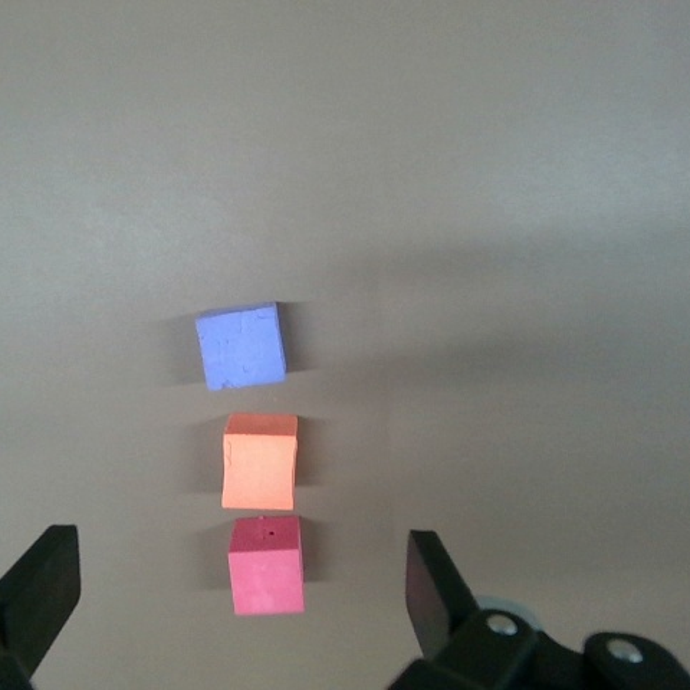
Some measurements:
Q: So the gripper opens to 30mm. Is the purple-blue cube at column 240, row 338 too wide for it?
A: yes
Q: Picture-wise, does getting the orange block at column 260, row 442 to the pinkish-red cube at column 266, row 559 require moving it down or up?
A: down
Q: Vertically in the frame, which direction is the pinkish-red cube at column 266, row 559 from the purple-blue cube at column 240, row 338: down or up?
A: down
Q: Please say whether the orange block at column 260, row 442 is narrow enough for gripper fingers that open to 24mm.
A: no
